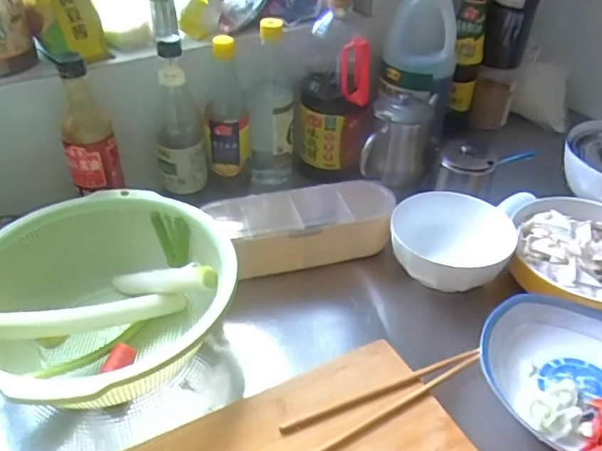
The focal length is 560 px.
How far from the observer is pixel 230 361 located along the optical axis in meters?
0.68

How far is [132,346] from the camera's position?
1.955 ft

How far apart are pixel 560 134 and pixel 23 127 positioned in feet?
2.92

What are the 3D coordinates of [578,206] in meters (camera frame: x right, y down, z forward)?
(0.379, -0.026, 0.767)

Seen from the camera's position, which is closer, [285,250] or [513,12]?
[285,250]

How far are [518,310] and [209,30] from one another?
54.1 centimetres

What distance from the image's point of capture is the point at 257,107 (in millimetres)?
806

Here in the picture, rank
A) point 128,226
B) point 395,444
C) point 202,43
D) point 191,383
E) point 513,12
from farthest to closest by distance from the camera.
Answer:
point 513,12
point 202,43
point 128,226
point 191,383
point 395,444

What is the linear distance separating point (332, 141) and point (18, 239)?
446mm

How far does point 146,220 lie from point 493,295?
17.18 inches

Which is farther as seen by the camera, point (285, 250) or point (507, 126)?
point (507, 126)

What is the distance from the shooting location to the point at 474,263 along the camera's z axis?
0.73m

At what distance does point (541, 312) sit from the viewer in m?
0.64

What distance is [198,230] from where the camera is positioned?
0.64m

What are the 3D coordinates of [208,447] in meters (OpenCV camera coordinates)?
(-0.086, 0.205, 0.517)

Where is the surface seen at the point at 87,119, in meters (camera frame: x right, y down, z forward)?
(-0.258, -0.127, 0.676)

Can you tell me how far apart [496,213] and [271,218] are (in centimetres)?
28.9

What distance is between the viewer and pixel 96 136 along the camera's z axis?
691 millimetres

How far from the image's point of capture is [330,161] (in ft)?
2.84

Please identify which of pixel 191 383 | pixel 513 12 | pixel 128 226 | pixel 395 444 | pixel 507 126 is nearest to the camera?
pixel 395 444

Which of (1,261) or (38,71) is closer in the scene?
(1,261)

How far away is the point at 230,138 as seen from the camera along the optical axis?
31.36 inches

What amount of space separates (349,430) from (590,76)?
907 mm
